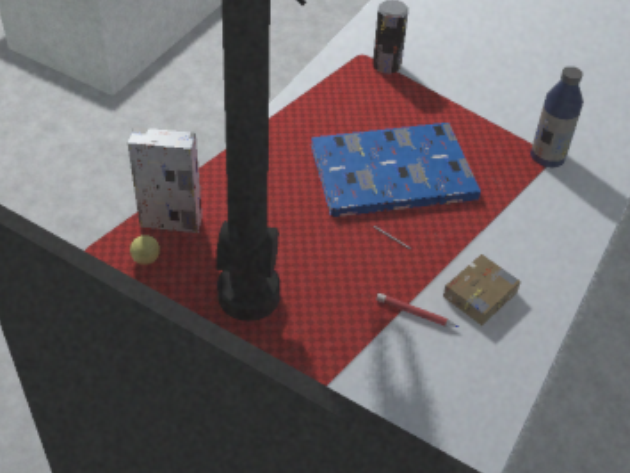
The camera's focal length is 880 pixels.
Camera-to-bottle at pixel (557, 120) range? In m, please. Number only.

1.39

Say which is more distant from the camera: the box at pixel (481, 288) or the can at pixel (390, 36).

can

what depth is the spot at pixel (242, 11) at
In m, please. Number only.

0.89

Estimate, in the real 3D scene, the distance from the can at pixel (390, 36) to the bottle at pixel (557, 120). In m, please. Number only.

0.33

